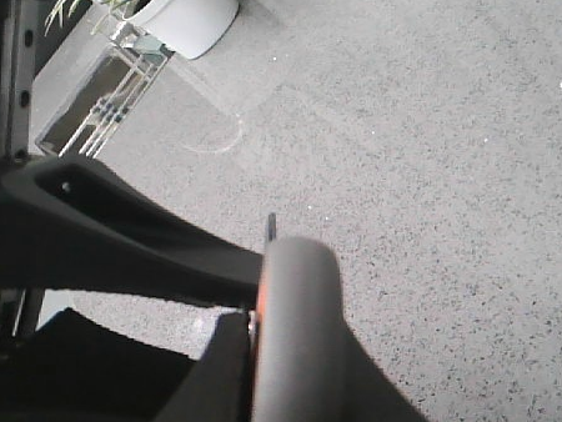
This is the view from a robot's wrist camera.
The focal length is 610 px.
Could you estimate how far the surface at (310, 315) is from the camera? Tell me briefly.
Estimated at 0.081 meters.
Straight-line distance, the surface at (281, 249) to the surface at (336, 98)? Tell me briefly.
0.604 meters or so.
Camera distance of the surface at (246, 255)? Tell me briefly.
About 0.181 meters.
As seen in the photo, which lies farther from the camera: the surface at (281, 249) or the surface at (375, 338)? Answer in a sentence.
It would be the surface at (375, 338).
Quick one: depth of the surface at (485, 227)? Answer in a sentence.
The depth is 0.431 meters.
What distance separates the surface at (336, 98) from the camera? Tell me briefly.
Approximately 0.677 meters.
